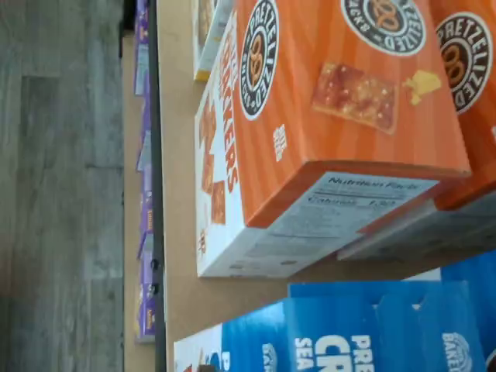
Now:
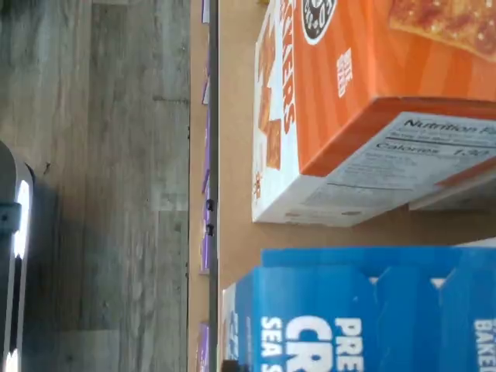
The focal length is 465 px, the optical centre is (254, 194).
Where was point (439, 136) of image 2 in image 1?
[356, 190]
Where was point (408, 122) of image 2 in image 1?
[331, 180]
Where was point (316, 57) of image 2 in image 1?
[255, 130]
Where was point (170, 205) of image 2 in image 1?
[103, 273]
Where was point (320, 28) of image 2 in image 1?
[257, 107]
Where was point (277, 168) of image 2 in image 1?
[223, 223]
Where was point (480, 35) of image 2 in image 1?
[380, 114]
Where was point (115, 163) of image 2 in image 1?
[45, 232]
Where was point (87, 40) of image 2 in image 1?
[16, 110]
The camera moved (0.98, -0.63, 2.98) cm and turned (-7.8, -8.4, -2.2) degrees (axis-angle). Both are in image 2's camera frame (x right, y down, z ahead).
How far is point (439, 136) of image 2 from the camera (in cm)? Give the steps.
Match in image 1: (356, 190)
Lens distortion: small
With the camera's turn undone = (356, 190) rotated by (7.8, 8.4, 2.2) degrees = (433, 130)
Shift in x = 433 - 439 = -6 px, too small to triangulate
Estimated depth ~ 15.2 cm
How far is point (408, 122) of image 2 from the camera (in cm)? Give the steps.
Match in image 1: (331, 180)
Lens distortion: small
With the camera's turn undone = (331, 180) rotated by (7.8, 8.4, 2.2) degrees = (407, 119)
Shift in y = 119 - 122 = -3 px, too small to triangulate
Estimated depth ~ 14.3 cm
